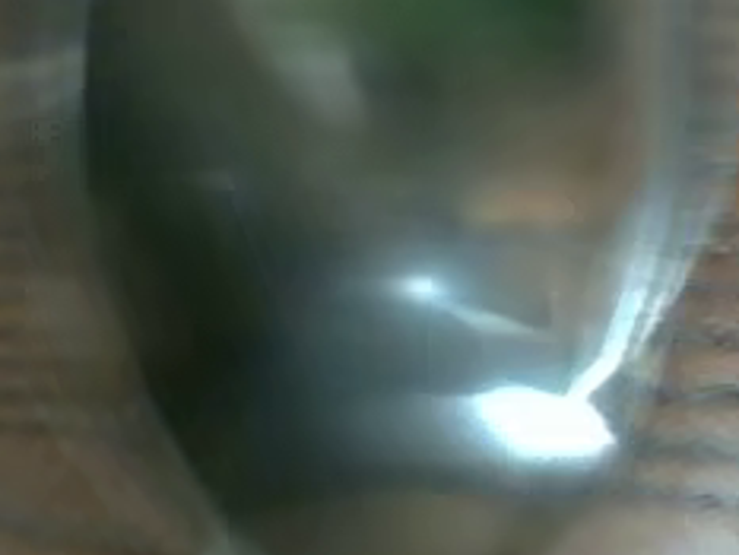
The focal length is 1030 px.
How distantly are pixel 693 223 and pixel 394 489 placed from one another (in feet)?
0.11

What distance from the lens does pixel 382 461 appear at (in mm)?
91

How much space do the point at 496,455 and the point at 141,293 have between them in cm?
3.4

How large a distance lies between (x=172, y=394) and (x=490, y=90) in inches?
1.49

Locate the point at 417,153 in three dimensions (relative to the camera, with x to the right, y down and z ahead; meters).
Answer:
(0.004, -0.010, 0.086)

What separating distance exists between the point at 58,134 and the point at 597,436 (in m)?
0.05

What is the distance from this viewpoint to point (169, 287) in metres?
0.09

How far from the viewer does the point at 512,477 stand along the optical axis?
0.296 feet

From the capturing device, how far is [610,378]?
8.8cm

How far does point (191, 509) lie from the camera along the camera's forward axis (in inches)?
3.66

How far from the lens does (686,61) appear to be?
3.30 inches

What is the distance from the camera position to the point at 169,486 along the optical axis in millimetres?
93

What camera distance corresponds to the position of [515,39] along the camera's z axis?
0.276 ft

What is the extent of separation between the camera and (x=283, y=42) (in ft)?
0.28

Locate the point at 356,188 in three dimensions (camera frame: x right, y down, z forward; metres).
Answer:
(-0.001, -0.007, 0.087)

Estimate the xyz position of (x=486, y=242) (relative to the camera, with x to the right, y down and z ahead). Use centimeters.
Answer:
(1.0, -0.3, 8.7)
